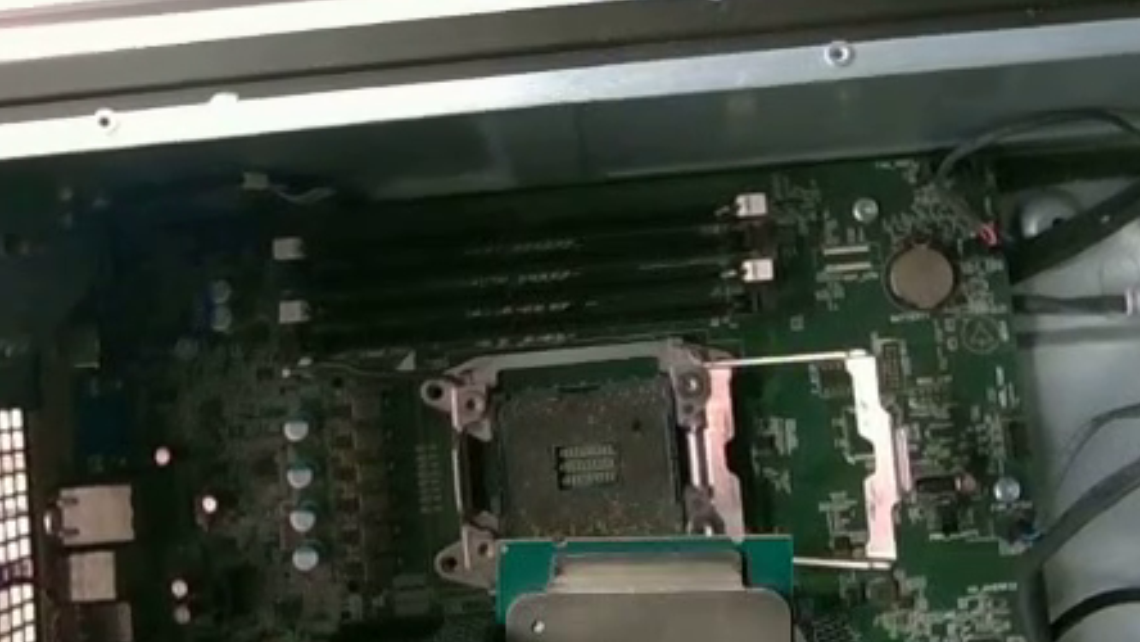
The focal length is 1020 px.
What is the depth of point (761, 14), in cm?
18.9
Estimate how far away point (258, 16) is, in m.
0.372
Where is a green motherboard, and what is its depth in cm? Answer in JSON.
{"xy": [283, 332], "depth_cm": 33.2}
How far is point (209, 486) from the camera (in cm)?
33.1
